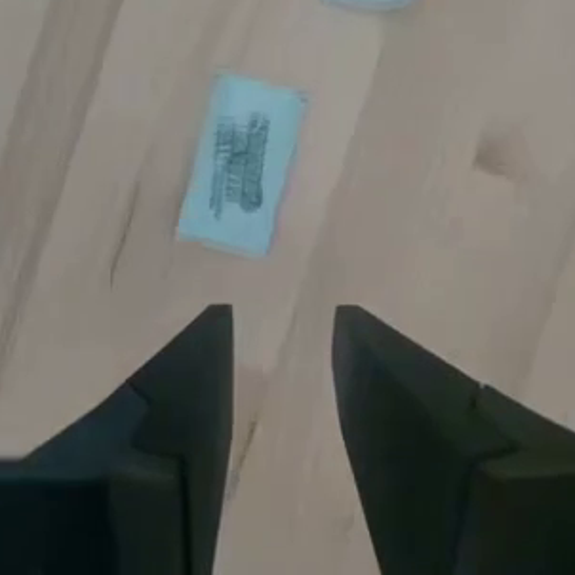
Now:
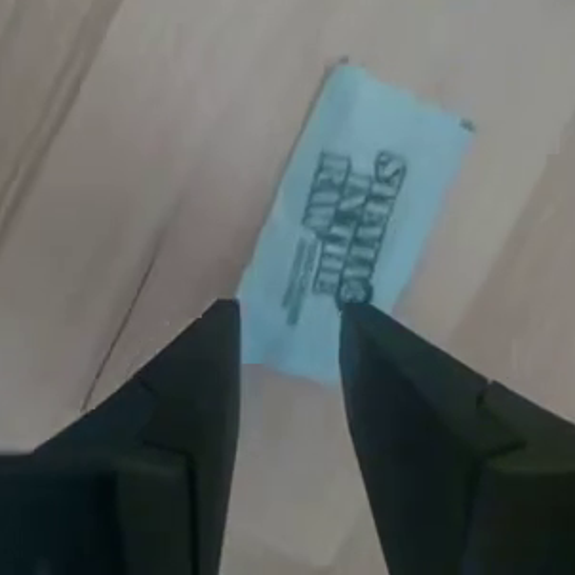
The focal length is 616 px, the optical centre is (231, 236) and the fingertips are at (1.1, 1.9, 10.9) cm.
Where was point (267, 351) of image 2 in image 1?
[204, 233]
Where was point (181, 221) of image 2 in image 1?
[147, 171]
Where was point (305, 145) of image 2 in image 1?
[209, 119]
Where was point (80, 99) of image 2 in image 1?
[87, 118]
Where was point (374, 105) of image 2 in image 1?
[244, 91]
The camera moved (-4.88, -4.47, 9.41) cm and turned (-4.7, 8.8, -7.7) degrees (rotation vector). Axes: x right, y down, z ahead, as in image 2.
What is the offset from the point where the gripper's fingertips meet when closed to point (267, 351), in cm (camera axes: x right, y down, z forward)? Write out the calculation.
In image 1: (204, 233)
Lens distortion: small
Corrected for the turn = (204, 233) rotated by (4.7, -8.8, 7.7) degrees = (112, 172)
Parallax in y = 172 - 351 = -179 px
Pixels from centre = 172 - 236 = -64 px
Depth = (focal length * move down - pixels from centre * move ahead) / parallax = (616 * (-4.47) - (-64) * 9.41) / (-179) = (-2753.52 - (-602.24)) / (-179) = -2151.28 / (-179) = 12.0 cm
Right of the camera = (x - centre x) * depth / focal length = (267 - 231) * 12.0 / 616 = 0.7 cm
Down from the camera = (y - centre y) * depth / focal length = (351 - 236) * 12.0 / 616 = 2.2 cm
From the fingertips = (right, down, depth) - fingertips = (0.7, 2.2, 12.0) - (1.1, 1.9, 10.9) = (-0.4, 0.3, 1.1) cm
Between the fingers? maybe
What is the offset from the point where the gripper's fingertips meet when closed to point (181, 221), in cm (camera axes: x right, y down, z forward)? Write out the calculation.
In image 1: (147, 171)
Lens distortion: small
Corrected for the turn = (147, 171) rotated by (4.7, -8.8, 7.7) degrees = (60, 99)
Parallax in y = 99 - 221 = -122 px
Pixels from centre = 99 - 236 = -137 px
Depth = (focal length * move down - pixels from centre * move ahead) / parallax = (616 * (-4.47) - (-137) * 9.41) / (-122) = (-2753.52 - (-1289.17)) / (-122) = -1464.35 / (-122) = 12.0 cm
Right of the camera = (x - centre x) * depth / focal length = (181 - 231) * 12.0 / 616 = -1.0 cm
Down from the camera = (y - centre y) * depth / focal length = (221 - 236) * 12.0 / 616 = -0.3 cm
From the fingertips = (right, down, depth) - fingertips = (-1.0, -0.3, 12.0) - (1.1, 1.9, 10.9) = (-2.1, -2.2, 1.1) cm
Between the fingers? no
